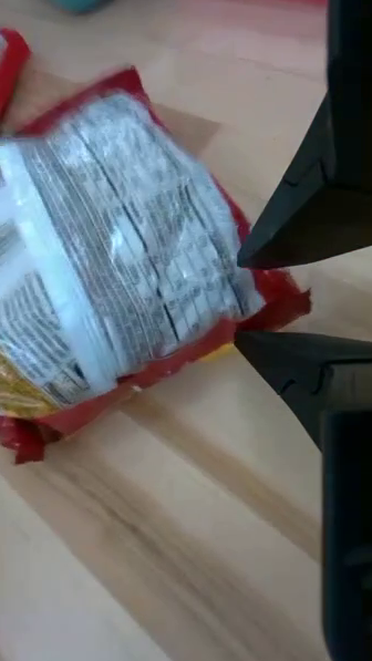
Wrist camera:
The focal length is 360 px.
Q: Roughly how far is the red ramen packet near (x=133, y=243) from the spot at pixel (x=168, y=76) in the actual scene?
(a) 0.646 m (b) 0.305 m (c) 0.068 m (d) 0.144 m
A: d
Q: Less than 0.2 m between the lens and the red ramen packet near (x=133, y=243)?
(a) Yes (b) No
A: a
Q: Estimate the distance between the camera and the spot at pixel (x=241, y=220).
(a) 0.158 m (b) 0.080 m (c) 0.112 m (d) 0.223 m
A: c
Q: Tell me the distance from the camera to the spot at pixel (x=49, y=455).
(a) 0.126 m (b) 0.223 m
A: a
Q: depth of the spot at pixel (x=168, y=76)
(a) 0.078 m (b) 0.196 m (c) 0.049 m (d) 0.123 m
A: b
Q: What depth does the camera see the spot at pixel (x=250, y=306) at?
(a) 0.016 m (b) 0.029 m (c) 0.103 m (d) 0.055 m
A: c
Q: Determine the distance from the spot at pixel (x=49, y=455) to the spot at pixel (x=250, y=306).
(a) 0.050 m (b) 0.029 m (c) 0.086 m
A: c
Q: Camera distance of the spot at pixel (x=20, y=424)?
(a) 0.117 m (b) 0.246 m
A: a
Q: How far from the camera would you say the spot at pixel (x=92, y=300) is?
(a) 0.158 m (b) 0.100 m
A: b
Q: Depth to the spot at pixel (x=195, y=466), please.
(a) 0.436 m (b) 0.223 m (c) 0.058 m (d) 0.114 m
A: d
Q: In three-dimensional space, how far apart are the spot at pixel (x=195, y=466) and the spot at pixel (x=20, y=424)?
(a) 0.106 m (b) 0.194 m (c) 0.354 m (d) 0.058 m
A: d
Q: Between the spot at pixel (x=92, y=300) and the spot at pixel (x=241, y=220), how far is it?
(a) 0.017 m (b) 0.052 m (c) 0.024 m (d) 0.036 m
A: b
